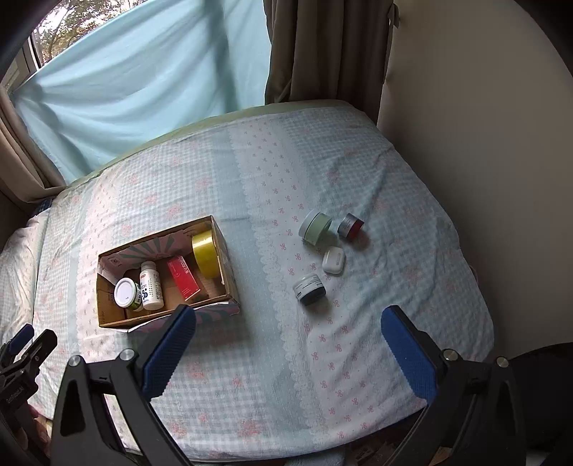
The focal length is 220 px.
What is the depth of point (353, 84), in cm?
73.5
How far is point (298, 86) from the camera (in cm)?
69.5
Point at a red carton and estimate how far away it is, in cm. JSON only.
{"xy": [186, 282], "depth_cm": 41.2}
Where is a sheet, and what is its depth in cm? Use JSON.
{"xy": [281, 377], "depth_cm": 36.4}
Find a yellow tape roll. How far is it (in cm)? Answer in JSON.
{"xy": [203, 246], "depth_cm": 38.7}
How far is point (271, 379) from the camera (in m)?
0.36
